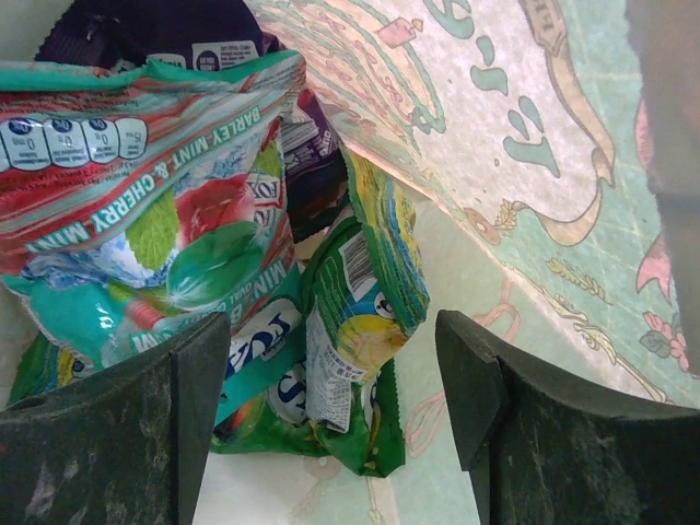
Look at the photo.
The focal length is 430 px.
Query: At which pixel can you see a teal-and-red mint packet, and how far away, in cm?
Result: (142,186), 13.7 cm
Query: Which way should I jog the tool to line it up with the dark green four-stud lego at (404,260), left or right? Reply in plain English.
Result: This image doesn't seem to have a dark green four-stud lego in it.
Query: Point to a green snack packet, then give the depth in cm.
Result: (366,317), 17.8 cm
